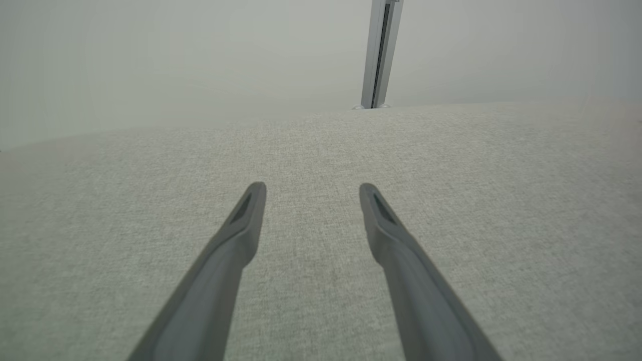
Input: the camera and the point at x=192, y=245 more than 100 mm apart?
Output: Yes
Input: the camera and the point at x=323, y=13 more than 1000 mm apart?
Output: No
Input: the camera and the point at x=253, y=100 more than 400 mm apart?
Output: Yes
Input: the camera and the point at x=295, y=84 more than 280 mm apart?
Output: Yes
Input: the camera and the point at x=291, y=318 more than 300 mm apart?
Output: No
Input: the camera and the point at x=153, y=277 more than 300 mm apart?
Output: No
